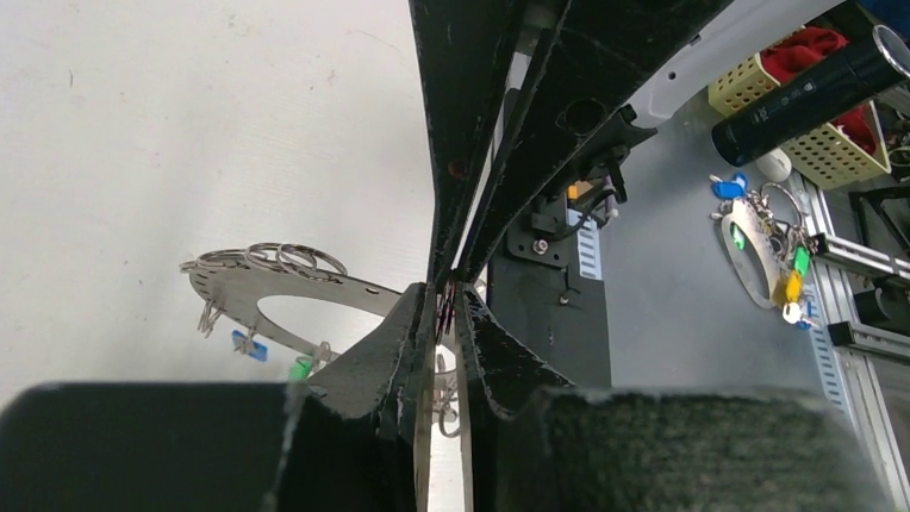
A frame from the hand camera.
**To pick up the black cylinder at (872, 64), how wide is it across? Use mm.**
Approximately 65 millimetres.

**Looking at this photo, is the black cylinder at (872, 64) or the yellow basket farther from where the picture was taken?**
The yellow basket is farther.

